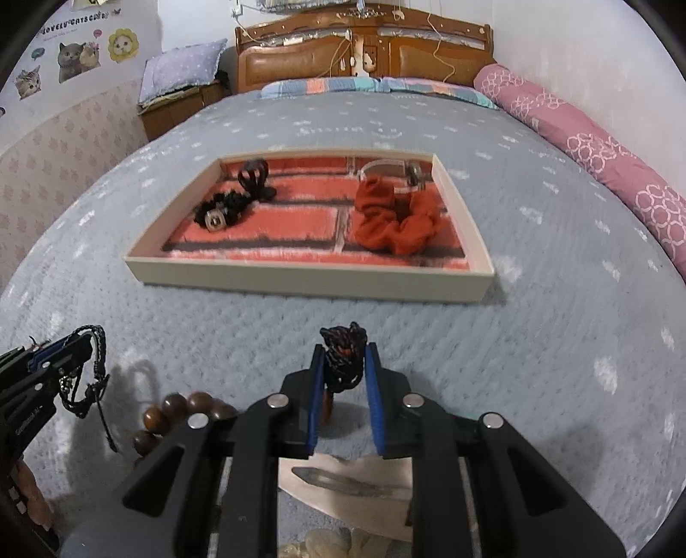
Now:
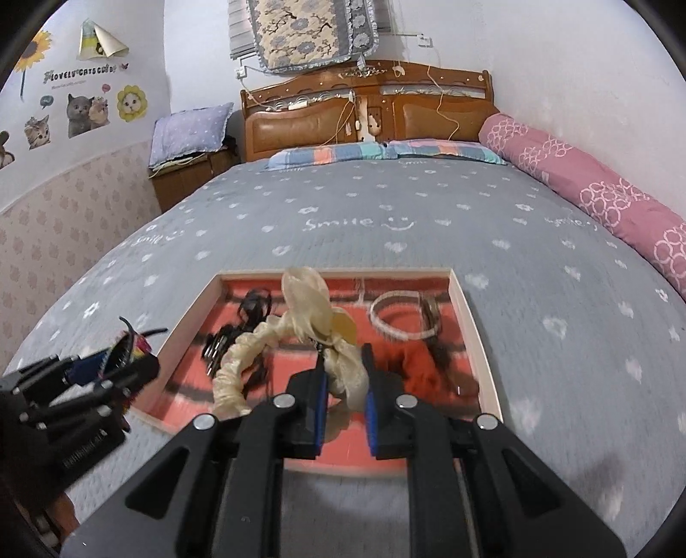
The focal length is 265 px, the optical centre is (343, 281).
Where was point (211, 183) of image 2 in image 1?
[202, 112]
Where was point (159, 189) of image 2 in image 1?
[148, 124]
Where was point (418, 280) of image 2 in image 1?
[404, 161]
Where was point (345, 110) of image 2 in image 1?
[340, 47]
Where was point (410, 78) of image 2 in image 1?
[409, 23]
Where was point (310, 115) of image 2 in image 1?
[304, 50]
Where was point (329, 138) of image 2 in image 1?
[322, 72]
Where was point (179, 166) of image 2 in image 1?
[169, 100]
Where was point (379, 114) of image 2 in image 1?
[375, 53]
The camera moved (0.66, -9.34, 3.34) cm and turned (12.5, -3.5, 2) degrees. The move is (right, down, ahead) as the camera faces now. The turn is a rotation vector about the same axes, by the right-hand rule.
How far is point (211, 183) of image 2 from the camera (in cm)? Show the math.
Match in image 1: (202, 112)
Lens distortion: too large to triangulate
Depth ≈ 118.2 cm
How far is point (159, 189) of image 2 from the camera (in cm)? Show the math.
Match in image 1: (148, 124)
Lens distortion: too large to triangulate
Depth ≈ 153.6 cm
